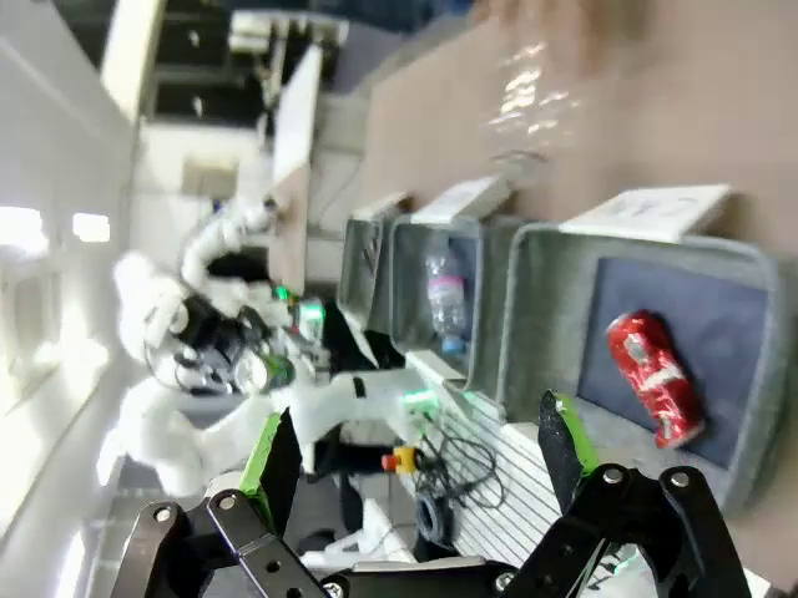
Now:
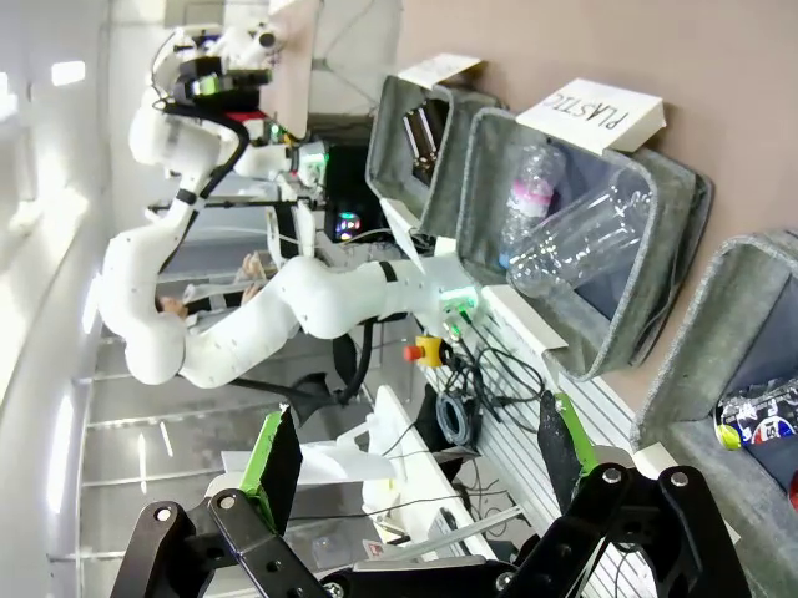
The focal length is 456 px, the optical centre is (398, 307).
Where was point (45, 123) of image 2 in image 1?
[72, 272]
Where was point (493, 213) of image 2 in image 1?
[419, 305]
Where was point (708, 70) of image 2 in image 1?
[533, 146]
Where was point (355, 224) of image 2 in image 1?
hidden
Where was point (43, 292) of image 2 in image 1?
[61, 429]
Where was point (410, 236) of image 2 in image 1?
[363, 335]
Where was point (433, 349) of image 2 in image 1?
[408, 457]
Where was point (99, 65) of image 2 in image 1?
[120, 226]
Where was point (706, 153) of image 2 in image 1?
[539, 206]
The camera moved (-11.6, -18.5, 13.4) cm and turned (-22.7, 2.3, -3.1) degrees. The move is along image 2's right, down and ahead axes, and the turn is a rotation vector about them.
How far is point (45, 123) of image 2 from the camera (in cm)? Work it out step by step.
Same point in image 1: (72, 272)
Lens distortion: too large to triangulate
Estimated depth: about 244.2 cm
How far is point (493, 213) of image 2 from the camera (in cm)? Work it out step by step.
Same point in image 1: (419, 305)
Lens distortion: small
Corrected for the turn = (419, 305) rotated by (22.7, -2.3, 3.1) degrees = (407, 115)
Shift in y = 115 - 213 = -98 px
Pixels from centre = 115 - 307 = -192 px
Depth = (focal length * move down - pixels from centre * move ahead) / shift = (456 * (-18.5) - (-192) * 13.4) / (-98) = (-8436 - (-2572.8)) / (-98) = -5863.2 / (-98) = 59.8 cm
